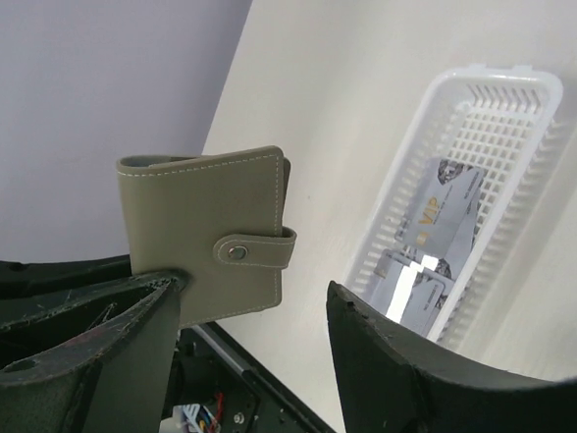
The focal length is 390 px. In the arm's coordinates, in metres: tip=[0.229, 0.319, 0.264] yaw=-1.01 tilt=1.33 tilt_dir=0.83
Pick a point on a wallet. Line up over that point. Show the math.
Wallet: pixel (202, 216)
Going straight down, the gripper lands at: (484, 334)
Error right in the image: about -0.027 m
Error up in the image: about 0.037 m
Image right, in the arm's axes = (cos(yaw), sin(yaw)) = (cos(-1.01), sin(-1.01)) = (0.532, -0.847)
Image up, in the arm's axes = (-sin(yaw), cos(yaw)) = (0.847, 0.532)
Move = error right * image right + error up * image up = -0.027 * (0.532, -0.847) + 0.037 * (0.847, 0.532) = (0.017, 0.043) m
Goal = tip + move = (0.229, 0.319) + (0.017, 0.043) = (0.246, 0.362) m
Length of the move = sqrt(0.017^2 + 0.043^2) = 0.046 m
Already lined up (within 0.02 m)? 0.046 >= 0.02, so no
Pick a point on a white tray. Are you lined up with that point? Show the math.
White tray: pixel (482, 117)
Going straight down, the gripper lands at: (484, 334)
Error right in the image: about 0.035 m
Error up in the image: about 0.185 m
Image right, in the arm's axes = (cos(yaw), sin(yaw)) = (cos(-1.01), sin(-1.01)) = (0.532, -0.847)
Image up, in the arm's axes = (-sin(yaw), cos(yaw)) = (0.847, 0.532)
Move = error right * image right + error up * image up = 0.035 * (0.532, -0.847) + 0.185 * (0.847, 0.532) = (0.175, 0.069) m
Goal = tip + move = (0.229, 0.319) + (0.175, 0.069) = (0.404, 0.388) m
Length of the move = sqrt(0.175^2 + 0.069^2) = 0.188 m
Lined up (within 0.02 m)? 0.188 >= 0.02, so no
